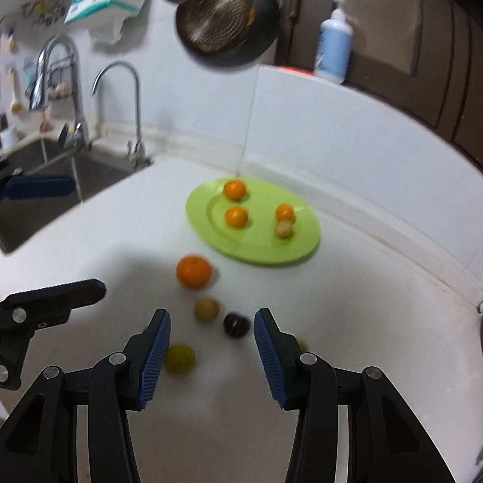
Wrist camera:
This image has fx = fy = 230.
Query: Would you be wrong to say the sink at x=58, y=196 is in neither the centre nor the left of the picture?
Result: yes
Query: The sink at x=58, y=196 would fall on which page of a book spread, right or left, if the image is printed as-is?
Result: left
